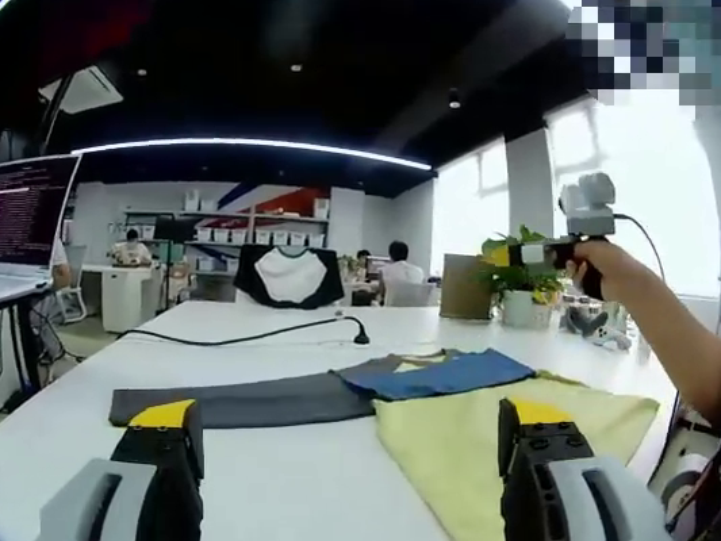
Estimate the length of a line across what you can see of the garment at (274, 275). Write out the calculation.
True size ≈ 46.4 cm
Opposite edges: (237, 273), (341, 281)
Size in pixels = sqrt((341 - 237)^2 + (281 - 273)^2) = 104 px
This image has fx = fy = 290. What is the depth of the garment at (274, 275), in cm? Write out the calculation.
Depth = focal length * true size / size in pixels = 290 * 46.4 / 104 = 129.4 cm
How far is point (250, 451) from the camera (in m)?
0.211
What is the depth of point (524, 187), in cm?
260.8
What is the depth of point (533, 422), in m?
0.078
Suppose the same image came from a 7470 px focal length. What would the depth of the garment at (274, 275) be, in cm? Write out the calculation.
Depth = focal length * true size / size in pixels = 7470 * 46.4 / 104 = 3332.8 cm
